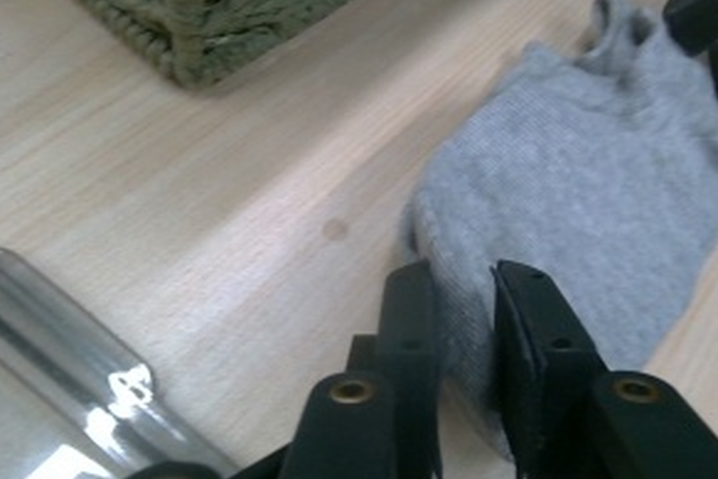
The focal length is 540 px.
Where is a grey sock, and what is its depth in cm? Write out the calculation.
Position in the image: (583, 180)
Edge pixels: (461, 130), (676, 318)
Size in pixels = sqrt((676 - 461)^2 + (318 - 130)^2) = 286 px
Real size: about 7.7 cm
Distance = focal length * real size / size in pixels = 540 * 7.7 / 286 = 14.5 cm
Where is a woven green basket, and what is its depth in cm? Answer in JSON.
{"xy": [200, 23], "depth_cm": 11.5}
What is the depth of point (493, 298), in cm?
9.9
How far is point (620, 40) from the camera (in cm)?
17.9
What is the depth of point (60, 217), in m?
0.111
